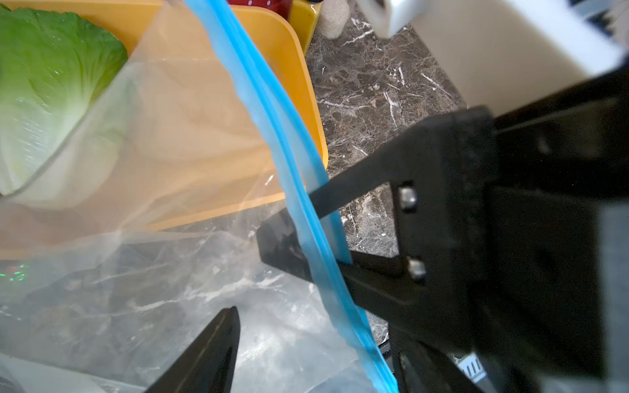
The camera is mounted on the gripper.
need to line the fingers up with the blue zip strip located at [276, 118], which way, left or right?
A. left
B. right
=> A
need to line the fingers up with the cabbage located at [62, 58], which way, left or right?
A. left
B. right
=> A
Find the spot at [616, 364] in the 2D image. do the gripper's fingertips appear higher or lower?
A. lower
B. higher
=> B
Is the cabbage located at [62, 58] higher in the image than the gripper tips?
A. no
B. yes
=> B
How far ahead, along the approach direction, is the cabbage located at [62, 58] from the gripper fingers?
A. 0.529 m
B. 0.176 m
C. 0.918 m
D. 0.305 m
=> B
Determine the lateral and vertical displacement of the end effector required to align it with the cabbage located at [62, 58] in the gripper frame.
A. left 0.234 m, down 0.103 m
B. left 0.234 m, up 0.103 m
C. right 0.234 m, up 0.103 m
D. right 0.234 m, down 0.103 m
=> B
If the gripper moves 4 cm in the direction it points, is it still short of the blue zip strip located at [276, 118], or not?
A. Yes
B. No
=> B
